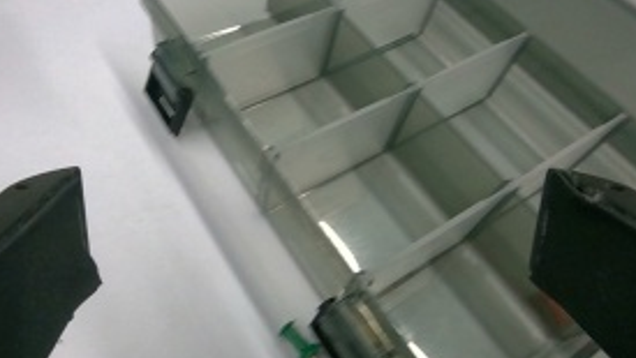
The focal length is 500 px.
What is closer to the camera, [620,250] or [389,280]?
[620,250]

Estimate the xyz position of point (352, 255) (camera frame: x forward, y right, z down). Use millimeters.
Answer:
(192, 12, 28)

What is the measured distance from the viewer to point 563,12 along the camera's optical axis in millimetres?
292

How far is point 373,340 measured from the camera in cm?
14.3

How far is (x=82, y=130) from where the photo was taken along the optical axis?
0.655 ft

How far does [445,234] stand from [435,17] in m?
0.133

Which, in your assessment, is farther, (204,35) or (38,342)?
(204,35)

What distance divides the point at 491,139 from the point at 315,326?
0.125m

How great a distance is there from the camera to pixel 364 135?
0.191 meters

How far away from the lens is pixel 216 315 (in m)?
0.172

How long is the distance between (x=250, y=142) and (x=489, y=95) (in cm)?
13.2

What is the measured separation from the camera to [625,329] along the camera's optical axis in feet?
0.262

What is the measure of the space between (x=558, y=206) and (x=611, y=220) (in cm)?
1.1

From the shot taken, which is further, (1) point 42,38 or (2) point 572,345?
(1) point 42,38

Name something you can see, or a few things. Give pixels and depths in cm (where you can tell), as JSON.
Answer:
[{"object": "grey transparent compartment box", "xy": [426, 139]}, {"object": "green pushpin", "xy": [299, 340], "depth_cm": 16.9}]

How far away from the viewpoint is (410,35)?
25.8 centimetres

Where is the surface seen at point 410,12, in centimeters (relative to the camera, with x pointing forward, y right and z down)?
(24.1, 4.3, -7.9)

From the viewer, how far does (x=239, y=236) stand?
189mm
